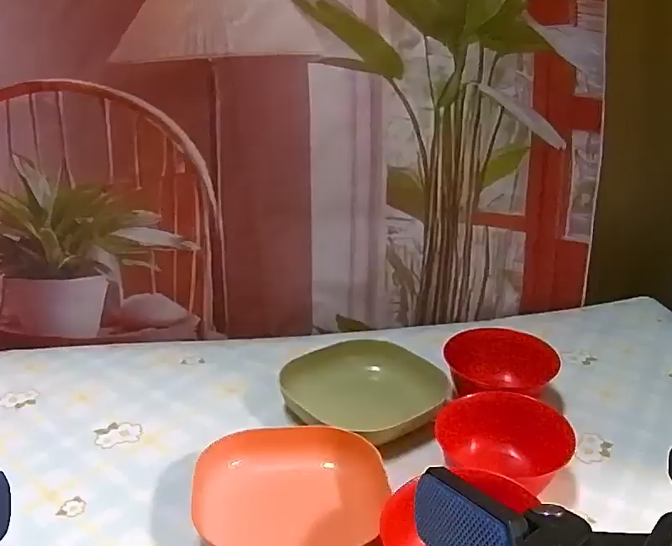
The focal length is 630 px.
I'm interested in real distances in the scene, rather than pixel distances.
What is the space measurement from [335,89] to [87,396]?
44.1 centimetres

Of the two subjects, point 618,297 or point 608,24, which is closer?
point 608,24

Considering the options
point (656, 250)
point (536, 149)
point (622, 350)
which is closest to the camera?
point (622, 350)

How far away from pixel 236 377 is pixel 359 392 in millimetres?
132

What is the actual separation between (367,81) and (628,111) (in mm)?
378

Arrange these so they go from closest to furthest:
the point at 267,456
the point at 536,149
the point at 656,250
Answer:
1. the point at 267,456
2. the point at 536,149
3. the point at 656,250

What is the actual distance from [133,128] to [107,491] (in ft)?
1.378

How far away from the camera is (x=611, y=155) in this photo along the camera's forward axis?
0.798m

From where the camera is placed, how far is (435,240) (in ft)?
2.636

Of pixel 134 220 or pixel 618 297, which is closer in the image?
pixel 134 220

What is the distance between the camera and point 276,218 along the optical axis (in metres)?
0.769

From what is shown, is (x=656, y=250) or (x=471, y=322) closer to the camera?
(x=471, y=322)

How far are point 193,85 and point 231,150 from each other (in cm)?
9.0

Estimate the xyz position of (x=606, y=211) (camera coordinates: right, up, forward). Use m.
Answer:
(0.383, 0.090, 0.825)

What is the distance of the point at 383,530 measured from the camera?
384 mm

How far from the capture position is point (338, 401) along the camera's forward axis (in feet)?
1.968

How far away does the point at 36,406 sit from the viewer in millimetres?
576

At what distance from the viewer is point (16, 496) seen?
0.453 m

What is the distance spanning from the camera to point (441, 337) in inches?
29.33

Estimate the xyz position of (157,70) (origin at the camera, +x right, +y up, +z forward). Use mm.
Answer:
(-196, 235, 675)

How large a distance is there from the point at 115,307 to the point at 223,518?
0.412 m

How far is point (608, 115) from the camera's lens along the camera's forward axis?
2.531 feet

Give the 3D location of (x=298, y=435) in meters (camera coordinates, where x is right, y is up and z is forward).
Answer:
(-0.029, -0.134, 0.511)
